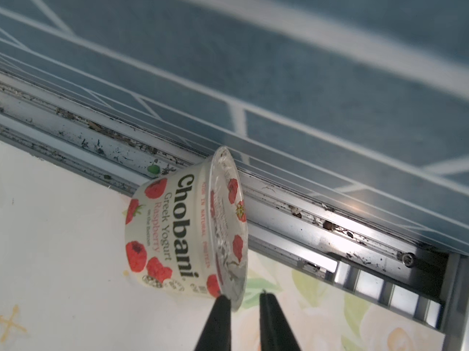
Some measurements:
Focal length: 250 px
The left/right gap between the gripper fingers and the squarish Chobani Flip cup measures 2.7 centimetres to the left.
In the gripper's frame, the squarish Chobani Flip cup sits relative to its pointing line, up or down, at 0.4 centimetres up.
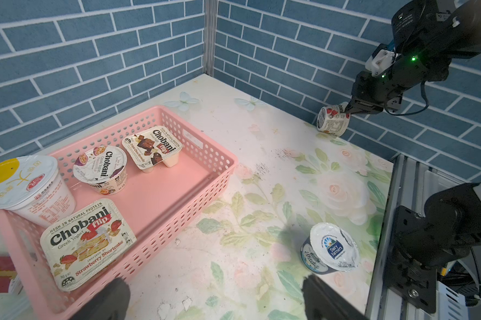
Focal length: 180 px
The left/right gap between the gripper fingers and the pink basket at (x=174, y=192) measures 8.6 centimetres to the left.
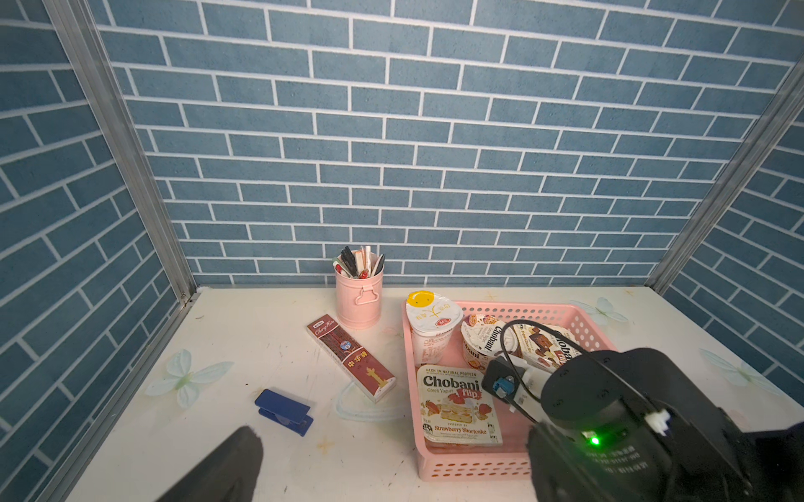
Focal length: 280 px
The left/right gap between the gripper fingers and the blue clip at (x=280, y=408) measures 15.6 centimetres to the left.
